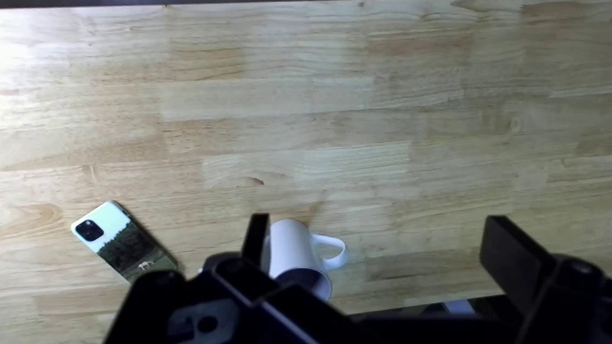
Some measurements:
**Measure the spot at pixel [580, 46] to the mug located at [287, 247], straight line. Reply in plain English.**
The straight-line distance between the spot at pixel [580, 46] and the mug located at [287, 247] is 49.3 cm.

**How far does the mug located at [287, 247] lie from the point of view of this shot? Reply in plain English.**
The camera sees the mug located at [287, 247] at a depth of 52.1 cm.

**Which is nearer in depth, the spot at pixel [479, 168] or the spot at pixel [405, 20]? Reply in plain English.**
Weighing the spot at pixel [479, 168] against the spot at pixel [405, 20] for camera distance, the nearer is the spot at pixel [405, 20].

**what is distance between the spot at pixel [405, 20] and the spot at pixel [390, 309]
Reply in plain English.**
In the real scene, the spot at pixel [405, 20] and the spot at pixel [390, 309] are separated by 49.2 cm, point to point.

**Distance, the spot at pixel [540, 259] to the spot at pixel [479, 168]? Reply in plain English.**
Between the spot at pixel [540, 259] and the spot at pixel [479, 168], the distance is 52.7 cm.

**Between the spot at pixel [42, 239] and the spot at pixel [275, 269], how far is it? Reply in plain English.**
The distance from the spot at pixel [275, 269] to the spot at pixel [42, 239] is 33.6 cm.

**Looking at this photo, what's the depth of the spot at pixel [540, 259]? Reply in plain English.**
The distance from the camera to the spot at pixel [540, 259] comes out to 12.6 cm.

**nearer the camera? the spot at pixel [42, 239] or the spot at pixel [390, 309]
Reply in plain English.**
Of the spot at pixel [42, 239] and the spot at pixel [390, 309], the lower depth value goes to the spot at pixel [42, 239].

